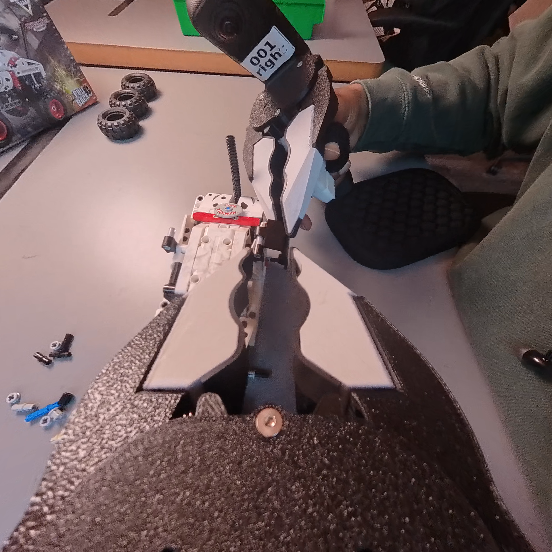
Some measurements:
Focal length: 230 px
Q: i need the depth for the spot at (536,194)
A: I'd estimate 0.191 m.
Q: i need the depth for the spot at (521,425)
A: I'd estimate 0.182 m.
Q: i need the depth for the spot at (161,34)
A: I'd estimate 0.474 m.
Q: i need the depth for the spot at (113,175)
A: I'd estimate 0.325 m.
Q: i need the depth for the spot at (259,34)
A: I'd estimate 0.177 m.
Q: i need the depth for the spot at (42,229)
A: I'd estimate 0.277 m.
